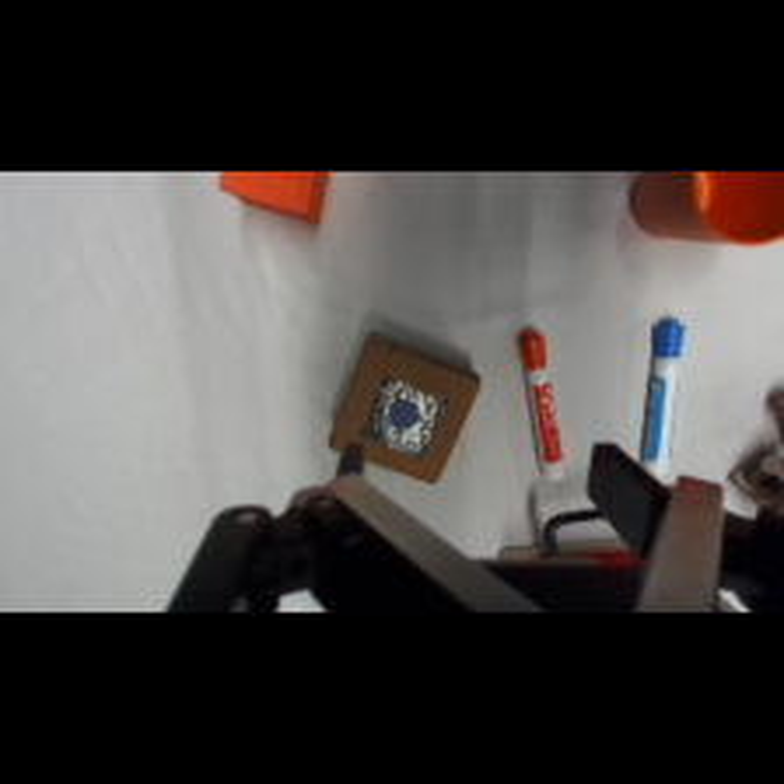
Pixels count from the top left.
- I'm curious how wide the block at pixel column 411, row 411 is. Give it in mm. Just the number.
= 87
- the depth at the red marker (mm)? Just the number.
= 322
